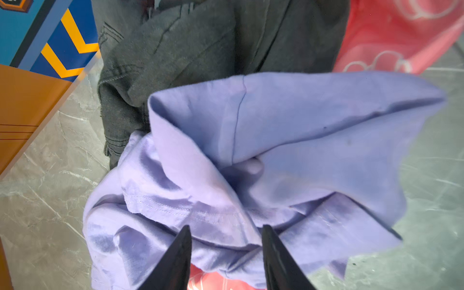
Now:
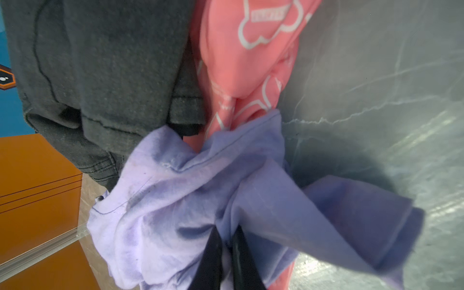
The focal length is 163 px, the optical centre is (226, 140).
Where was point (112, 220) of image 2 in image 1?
[134, 198]
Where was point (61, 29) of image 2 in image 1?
[218, 63]
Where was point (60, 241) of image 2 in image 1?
out of view
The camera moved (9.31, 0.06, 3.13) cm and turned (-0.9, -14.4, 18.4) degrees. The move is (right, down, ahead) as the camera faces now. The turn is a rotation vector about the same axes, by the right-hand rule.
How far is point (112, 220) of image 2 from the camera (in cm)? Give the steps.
In image 1: (134, 198)
Lens distortion: small, but non-square pixels can throw off triangulation
Depth ~ 18.0 cm
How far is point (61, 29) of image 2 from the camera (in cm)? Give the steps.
In image 1: (218, 63)
Lens distortion: small, but non-square pixels can throw off triangulation
Depth ~ 8.5 cm
